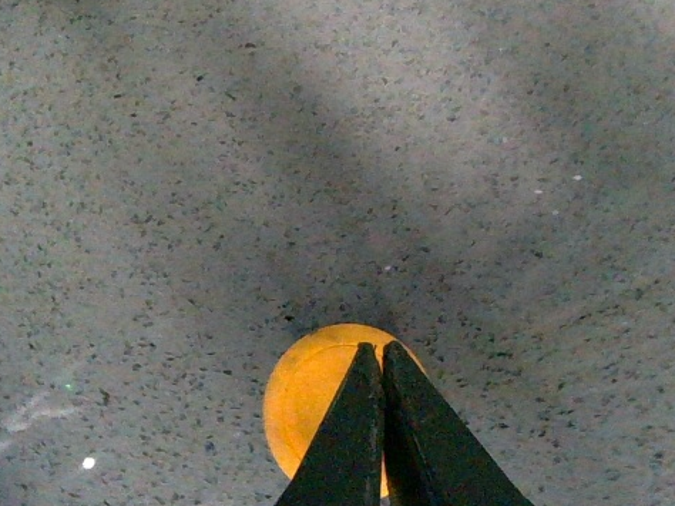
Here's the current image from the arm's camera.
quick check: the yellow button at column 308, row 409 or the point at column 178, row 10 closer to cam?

The nearer one is the yellow button at column 308, row 409.

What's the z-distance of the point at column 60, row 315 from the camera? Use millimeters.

Approximately 214 millimeters.

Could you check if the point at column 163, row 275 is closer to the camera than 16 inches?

Yes

